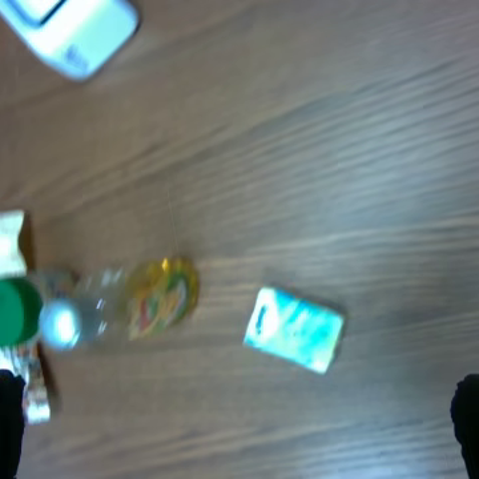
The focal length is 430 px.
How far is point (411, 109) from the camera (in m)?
0.352
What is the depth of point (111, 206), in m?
0.442
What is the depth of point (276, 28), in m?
0.386
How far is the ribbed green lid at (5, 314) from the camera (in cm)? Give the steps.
Physical size ≈ 5.8 cm
Edge pixels: (5, 280), (5, 345)
Apparent size = 345 - 280 = 65 px
Distance from the camera = focal length × physical size / apparent size = 430 × 5.8 / 65 = 38.4 cm
